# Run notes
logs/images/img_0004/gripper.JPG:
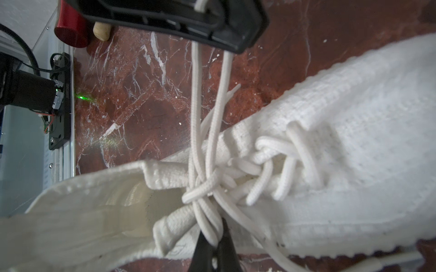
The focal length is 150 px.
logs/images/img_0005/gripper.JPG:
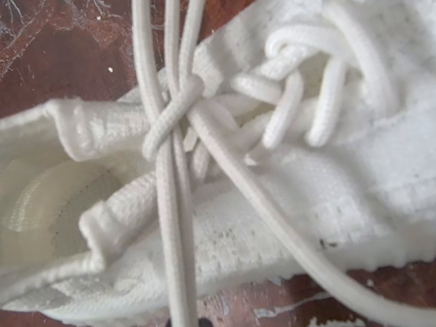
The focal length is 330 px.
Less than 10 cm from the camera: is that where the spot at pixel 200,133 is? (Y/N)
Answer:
Y.
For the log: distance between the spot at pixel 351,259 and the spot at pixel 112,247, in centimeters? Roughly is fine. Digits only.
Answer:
7
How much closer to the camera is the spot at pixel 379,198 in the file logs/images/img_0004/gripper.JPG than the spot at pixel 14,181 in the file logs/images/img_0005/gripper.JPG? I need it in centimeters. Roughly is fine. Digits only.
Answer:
3
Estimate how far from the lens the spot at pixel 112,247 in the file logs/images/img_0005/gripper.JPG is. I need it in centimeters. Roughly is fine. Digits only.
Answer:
8
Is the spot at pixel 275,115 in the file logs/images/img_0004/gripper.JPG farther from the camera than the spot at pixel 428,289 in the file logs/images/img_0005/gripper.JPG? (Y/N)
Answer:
N.
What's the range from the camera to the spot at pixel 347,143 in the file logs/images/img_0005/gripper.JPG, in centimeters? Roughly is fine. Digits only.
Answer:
9
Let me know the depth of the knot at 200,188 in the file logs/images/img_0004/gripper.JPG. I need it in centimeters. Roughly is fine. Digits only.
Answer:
7
